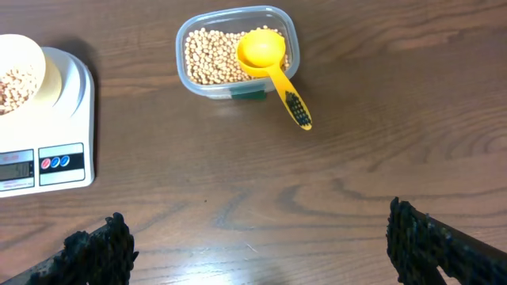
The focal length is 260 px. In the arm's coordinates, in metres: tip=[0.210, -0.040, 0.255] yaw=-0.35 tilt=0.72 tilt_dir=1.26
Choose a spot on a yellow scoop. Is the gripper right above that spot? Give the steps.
Yellow scoop: at (261, 47)
Where the gripper would land: (258, 222)
Offset right in the picture ≈ 0.005 m
Offset up in the picture ≈ 0.223 m
Picture right, in the arm's axes = (cos(yaw), sin(yaw)) = (cos(-0.35), sin(-0.35)) = (0.939, -0.343)
Picture up, in the arm's axes = (-sin(yaw), cos(yaw)) = (0.343, 0.939)
Move = offset right * picture right + offset up * picture up = 0.005 * (0.939, -0.343) + 0.223 * (0.343, 0.939) = (0.081, 0.208) m
New position = tip + move = (0.210, -0.040) + (0.081, 0.208) = (0.291, 0.168) m
Distance to move = sqrt(0.081^2 + 0.208^2) = 0.223 m
Lined up (within 0.02 m)? 0.223 >= 0.02, so no
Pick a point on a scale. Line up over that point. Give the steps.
Scale: at (46, 142)
Where the gripper would land: (258, 222)
Offset right in the picture ≈ -0.305 m
Offset up in the picture ≈ 0.108 m
Picture right, in the arm's axes = (cos(yaw), sin(yaw)) = (cos(-0.35), sin(-0.35)) = (0.939, -0.343)
Picture up, in the arm's axes = (-sin(yaw), cos(yaw)) = (0.343, 0.939)
Move = offset right * picture right + offset up * picture up = -0.305 * (0.939, -0.343) + 0.108 * (0.343, 0.939) = (-0.249, 0.206) m
New position = tip + move = (0.210, -0.040) + (-0.249, 0.206) = (-0.039, 0.166) m
Distance to move = sqrt((-0.249)^2 + 0.206^2) = 0.323 m
Lined up to begin with (within 0.02 m)? 0.323 >= 0.02, so no
